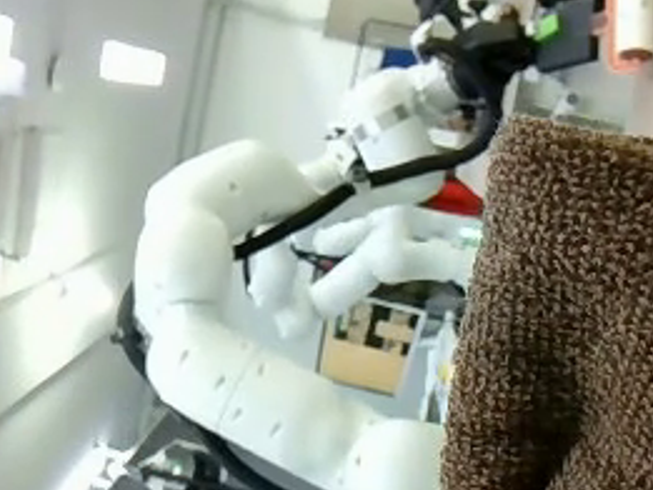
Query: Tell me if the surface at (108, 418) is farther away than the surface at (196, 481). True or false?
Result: true
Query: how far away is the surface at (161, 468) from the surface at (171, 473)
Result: approx. 0.1 ft
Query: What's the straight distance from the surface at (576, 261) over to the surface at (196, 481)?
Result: approx. 7.9 ft
